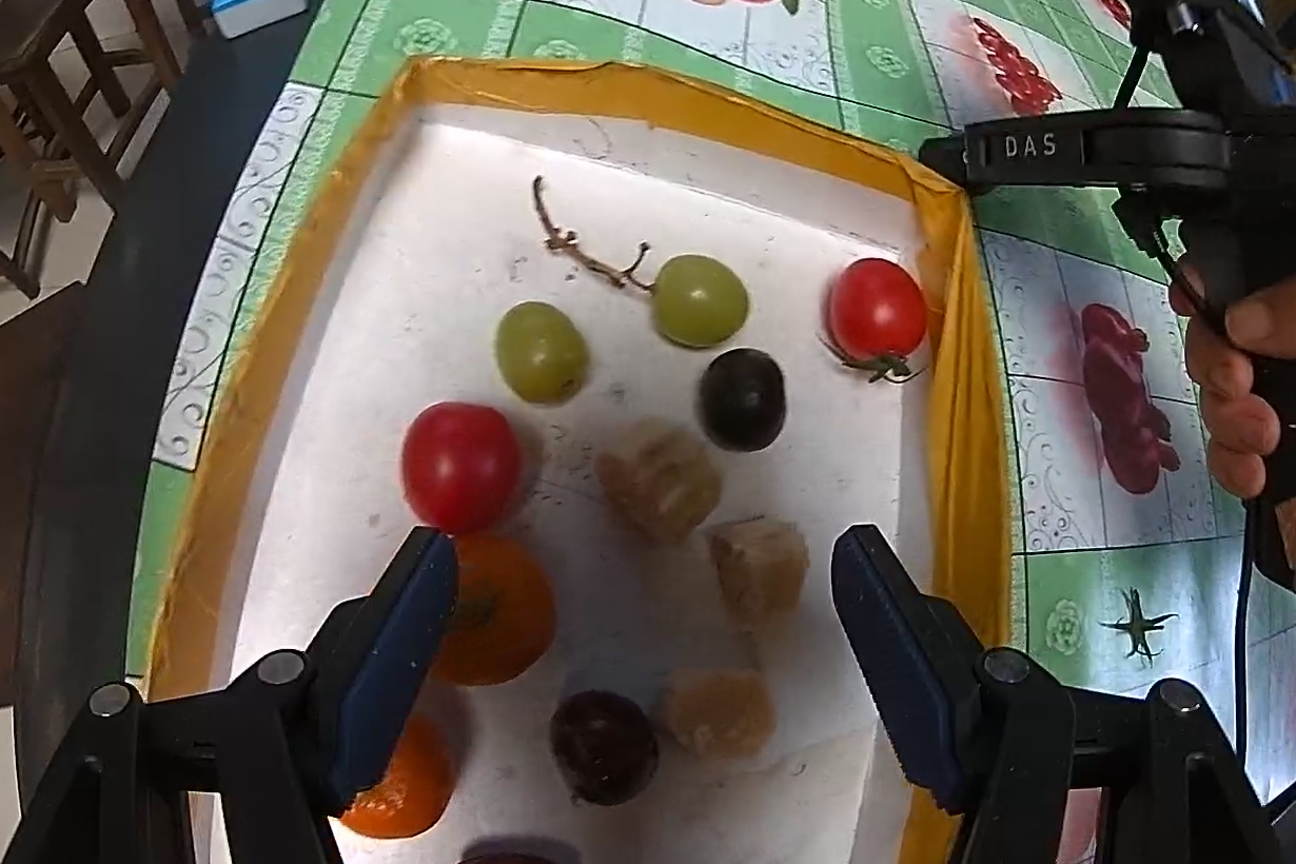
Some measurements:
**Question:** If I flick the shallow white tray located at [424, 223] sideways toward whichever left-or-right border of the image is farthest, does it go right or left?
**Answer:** Right

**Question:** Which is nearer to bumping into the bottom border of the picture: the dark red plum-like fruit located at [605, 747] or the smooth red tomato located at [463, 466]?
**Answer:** The dark red plum-like fruit

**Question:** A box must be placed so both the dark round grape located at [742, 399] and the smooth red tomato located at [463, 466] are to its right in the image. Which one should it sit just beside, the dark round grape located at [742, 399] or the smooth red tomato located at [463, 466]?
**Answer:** The smooth red tomato

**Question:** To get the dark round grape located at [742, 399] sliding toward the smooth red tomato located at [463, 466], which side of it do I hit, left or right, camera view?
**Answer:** Right

